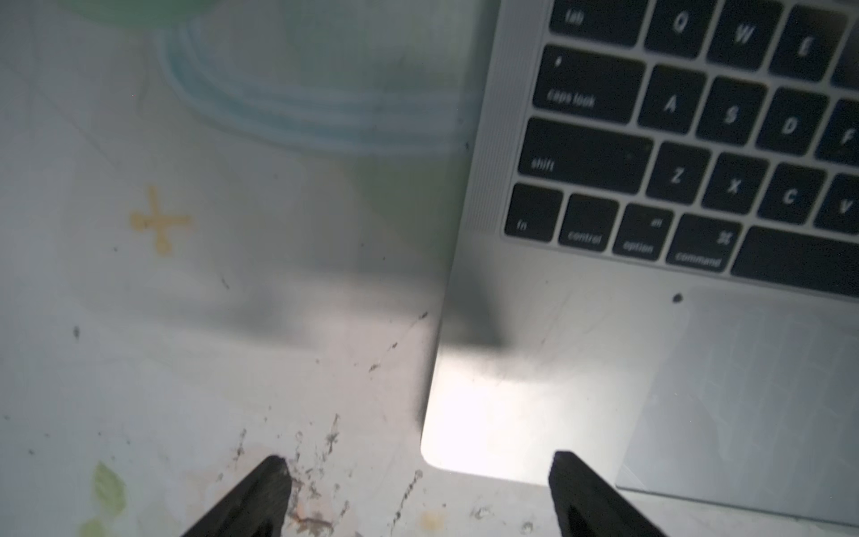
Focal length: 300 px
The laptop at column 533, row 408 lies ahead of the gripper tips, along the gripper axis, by 2.6 centimeters.
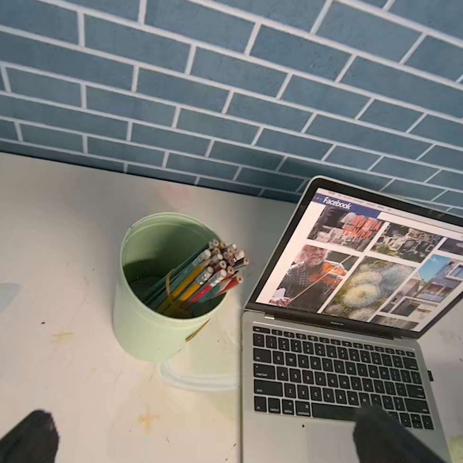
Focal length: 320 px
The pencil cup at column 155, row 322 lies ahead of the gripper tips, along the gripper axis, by 15.1 centimeters.
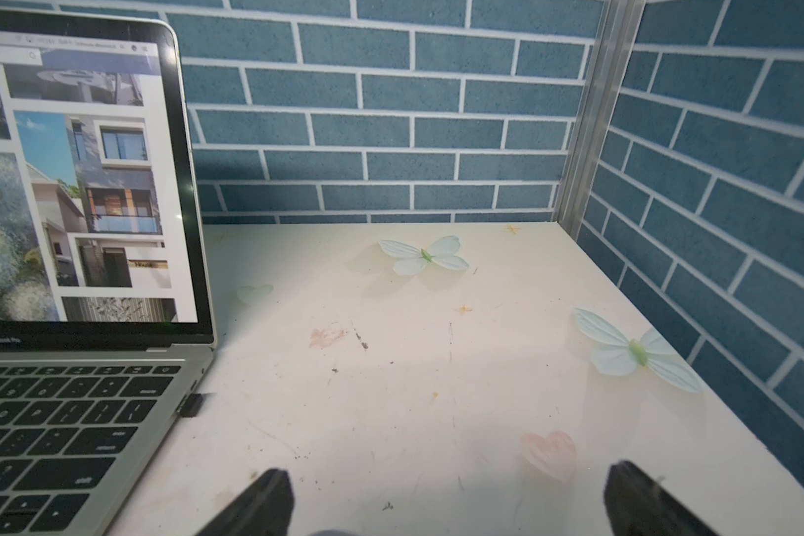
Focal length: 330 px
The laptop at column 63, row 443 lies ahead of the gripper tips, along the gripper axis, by 7.3 centimeters.
